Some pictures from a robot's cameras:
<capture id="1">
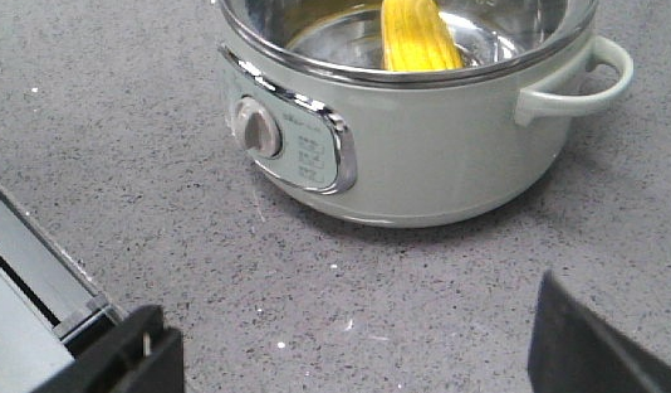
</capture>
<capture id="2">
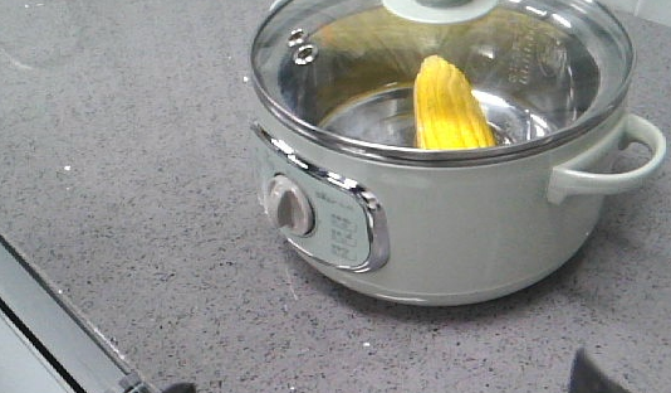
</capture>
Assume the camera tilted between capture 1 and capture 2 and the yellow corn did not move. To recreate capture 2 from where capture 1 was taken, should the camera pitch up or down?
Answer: Up.
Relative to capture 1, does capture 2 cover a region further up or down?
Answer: Up.
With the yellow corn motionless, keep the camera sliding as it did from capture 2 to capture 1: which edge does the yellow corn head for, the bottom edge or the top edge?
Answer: The top edge.
